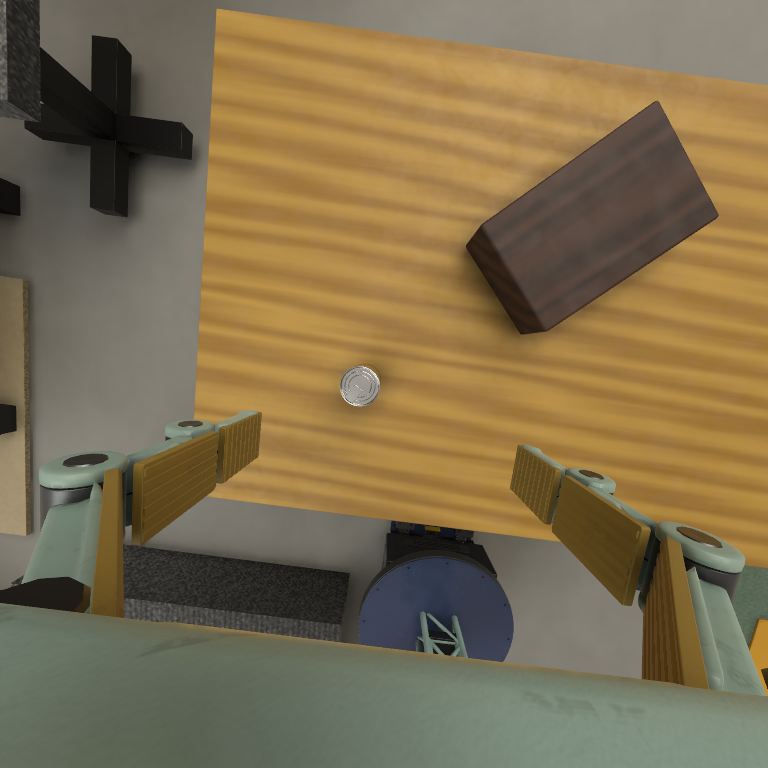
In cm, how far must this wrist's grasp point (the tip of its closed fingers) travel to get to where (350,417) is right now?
31.4

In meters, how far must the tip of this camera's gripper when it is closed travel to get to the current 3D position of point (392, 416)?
0.31

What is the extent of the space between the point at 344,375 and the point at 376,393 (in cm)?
5.2

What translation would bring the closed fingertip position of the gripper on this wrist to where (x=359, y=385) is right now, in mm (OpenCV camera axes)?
(-37, -44, 204)

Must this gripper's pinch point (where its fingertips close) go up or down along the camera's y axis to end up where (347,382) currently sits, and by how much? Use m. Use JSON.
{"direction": "up", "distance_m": 0.048}

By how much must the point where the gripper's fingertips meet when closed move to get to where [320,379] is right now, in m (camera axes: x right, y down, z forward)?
(-0.115, -0.054, 0.301)

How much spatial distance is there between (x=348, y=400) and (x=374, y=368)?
0.288 feet

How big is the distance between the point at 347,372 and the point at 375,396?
2.07 inches

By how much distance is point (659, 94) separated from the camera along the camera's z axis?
1.445 ft

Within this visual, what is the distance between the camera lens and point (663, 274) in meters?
0.47

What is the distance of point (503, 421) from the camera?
0.50 m

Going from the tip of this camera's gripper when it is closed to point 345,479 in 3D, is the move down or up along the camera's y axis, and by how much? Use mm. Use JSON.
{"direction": "down", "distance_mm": 130}

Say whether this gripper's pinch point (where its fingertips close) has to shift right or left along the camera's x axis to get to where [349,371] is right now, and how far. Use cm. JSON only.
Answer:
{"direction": "left", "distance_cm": 5.1}

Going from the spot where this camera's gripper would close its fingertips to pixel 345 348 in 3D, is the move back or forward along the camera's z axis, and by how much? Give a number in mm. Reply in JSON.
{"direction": "forward", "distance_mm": 294}

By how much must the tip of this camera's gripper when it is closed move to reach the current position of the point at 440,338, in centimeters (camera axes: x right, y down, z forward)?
(9.6, -12.5, 29.1)

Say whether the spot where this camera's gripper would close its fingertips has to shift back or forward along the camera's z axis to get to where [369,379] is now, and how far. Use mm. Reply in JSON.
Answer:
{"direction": "forward", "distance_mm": 203}

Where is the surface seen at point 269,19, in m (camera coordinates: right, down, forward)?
(-0.177, -0.564, 0.433)

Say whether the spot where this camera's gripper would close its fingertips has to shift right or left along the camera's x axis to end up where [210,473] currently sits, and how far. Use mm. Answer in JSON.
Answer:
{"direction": "left", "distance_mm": 90}

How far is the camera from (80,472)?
0.09m

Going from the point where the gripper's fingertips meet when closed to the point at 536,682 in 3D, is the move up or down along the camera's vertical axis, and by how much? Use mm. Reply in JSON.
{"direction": "up", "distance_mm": 20}
